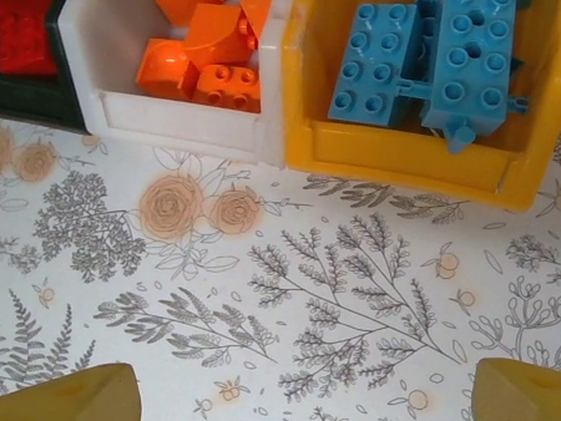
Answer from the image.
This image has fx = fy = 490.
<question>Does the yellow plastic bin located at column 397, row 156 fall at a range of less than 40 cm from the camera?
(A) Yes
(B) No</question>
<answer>A</answer>
